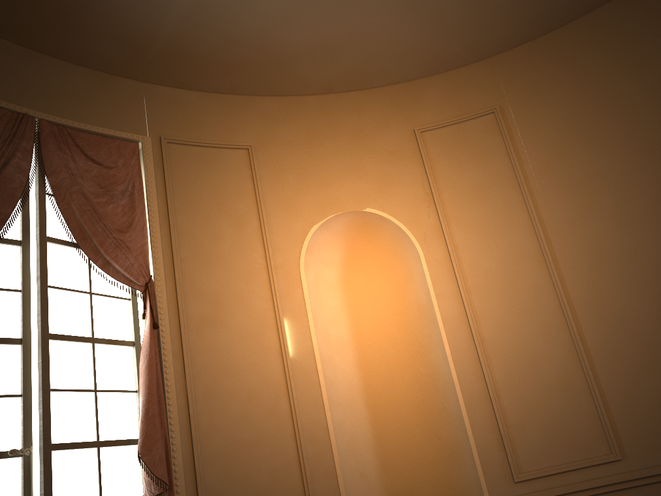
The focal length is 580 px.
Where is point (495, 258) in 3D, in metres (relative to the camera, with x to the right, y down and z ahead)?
(1.24, 0.08, 4.31)

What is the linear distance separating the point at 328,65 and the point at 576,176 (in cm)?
210

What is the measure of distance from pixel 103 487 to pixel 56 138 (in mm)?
2188

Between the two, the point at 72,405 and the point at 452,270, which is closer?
the point at 72,405

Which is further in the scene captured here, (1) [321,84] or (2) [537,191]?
(1) [321,84]

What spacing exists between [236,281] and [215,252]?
0.26 meters

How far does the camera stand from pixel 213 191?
4.31 meters

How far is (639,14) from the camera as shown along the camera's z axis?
440 centimetres

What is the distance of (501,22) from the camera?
4567mm

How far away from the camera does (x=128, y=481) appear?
3382 millimetres

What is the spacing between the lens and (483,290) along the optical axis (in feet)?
13.9

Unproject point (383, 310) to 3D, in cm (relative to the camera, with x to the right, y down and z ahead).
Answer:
(43, 51, 465)

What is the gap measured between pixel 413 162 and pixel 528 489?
258cm

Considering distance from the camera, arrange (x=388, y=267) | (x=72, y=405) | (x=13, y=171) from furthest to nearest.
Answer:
(x=388, y=267), (x=13, y=171), (x=72, y=405)

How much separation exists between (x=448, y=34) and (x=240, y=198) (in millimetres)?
2070

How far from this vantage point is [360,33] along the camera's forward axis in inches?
173

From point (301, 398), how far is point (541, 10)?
11.3 feet

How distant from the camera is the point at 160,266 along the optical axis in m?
3.86

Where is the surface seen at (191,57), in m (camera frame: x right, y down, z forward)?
(-1.01, -1.38, 4.33)

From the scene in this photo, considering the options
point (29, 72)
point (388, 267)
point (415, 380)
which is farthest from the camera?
point (388, 267)

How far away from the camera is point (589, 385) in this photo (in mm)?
3828

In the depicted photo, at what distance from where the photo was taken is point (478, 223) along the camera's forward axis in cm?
444

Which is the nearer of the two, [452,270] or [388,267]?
[452,270]
